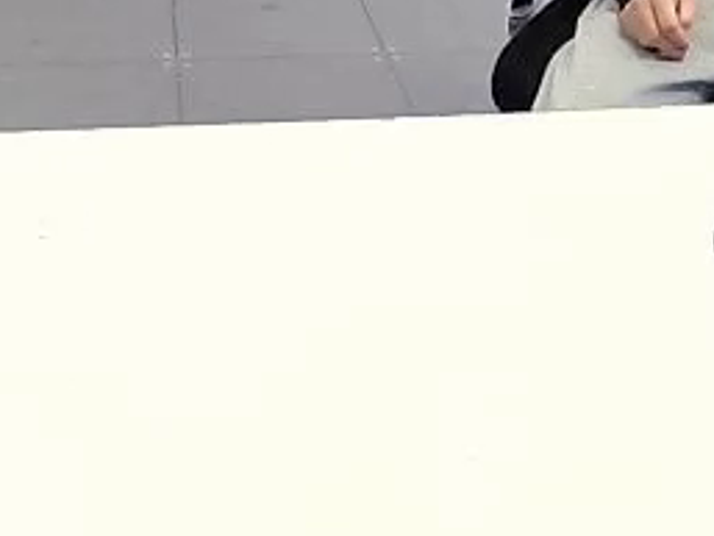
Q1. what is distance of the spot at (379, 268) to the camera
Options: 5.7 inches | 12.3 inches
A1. 12.3 inches

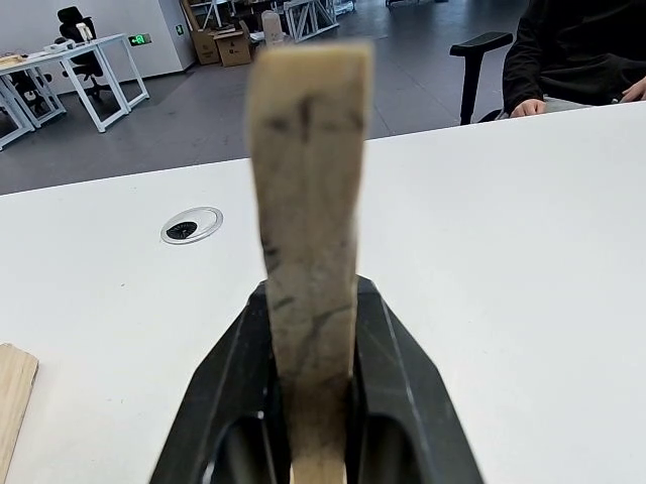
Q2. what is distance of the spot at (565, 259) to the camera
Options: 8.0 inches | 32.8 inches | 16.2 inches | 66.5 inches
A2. 8.0 inches

